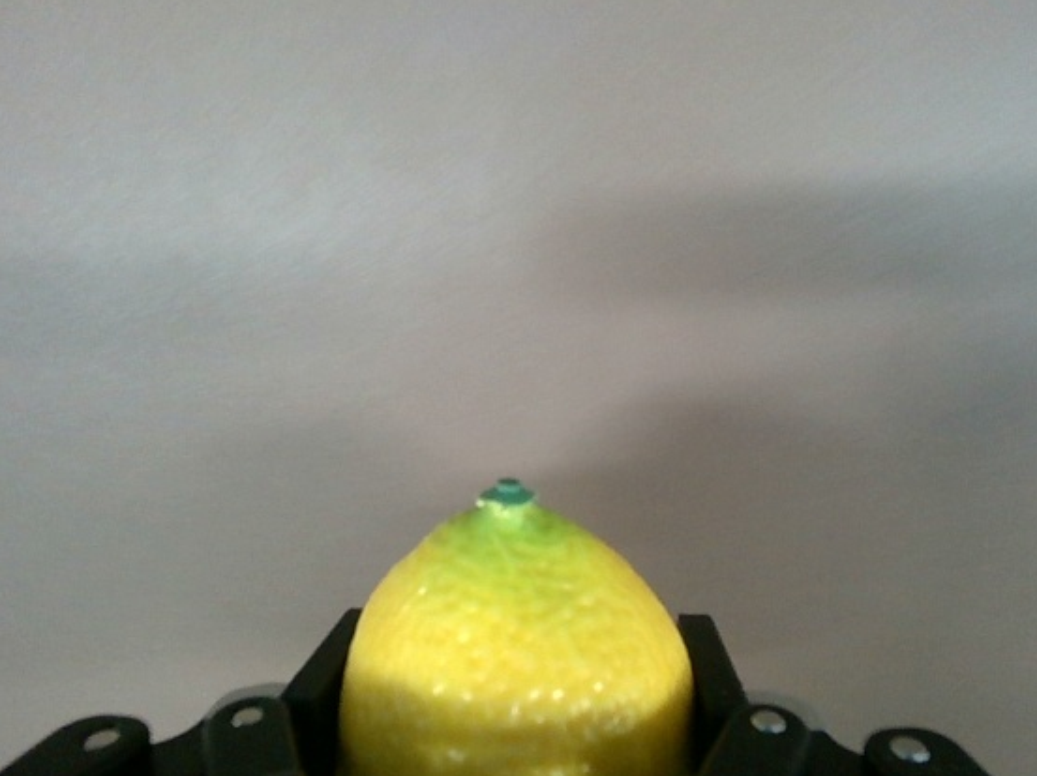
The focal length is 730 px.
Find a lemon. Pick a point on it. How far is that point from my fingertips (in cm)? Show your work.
Where the fingertips would meet: pixel (528, 665), depth ~ 16.4 cm
Lemon: pixel (520, 683), depth ~ 10.4 cm
Ahead = object depth - fingertip depth = 10.4 - 16.4 = -6.0 cm
Right of the fingertips ~ 0.3 cm
Down from the fingertips ~ -2.0 cm
Straight-line distance = sqrt(ahead**2 + right**2 + down**2) = sqrt((-6.0)**2 + 0.3**2 + (-2.0)**2) = 6.3 cm
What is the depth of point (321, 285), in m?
0.180
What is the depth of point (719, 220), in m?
0.175
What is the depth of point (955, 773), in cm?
9.9
